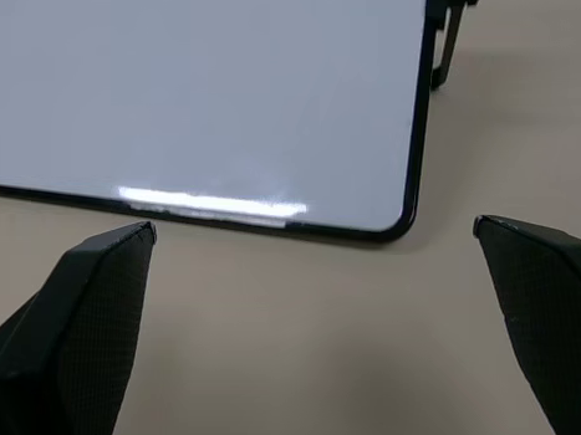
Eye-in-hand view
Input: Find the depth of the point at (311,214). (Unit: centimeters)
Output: 19.6 centimeters
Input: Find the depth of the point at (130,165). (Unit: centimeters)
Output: 21.8 centimeters
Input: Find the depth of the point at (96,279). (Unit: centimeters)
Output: 7.2 centimeters
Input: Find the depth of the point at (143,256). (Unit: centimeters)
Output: 9.7 centimeters
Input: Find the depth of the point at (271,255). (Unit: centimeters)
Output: 20.6 centimeters
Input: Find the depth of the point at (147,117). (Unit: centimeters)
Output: 22.4 centimeters
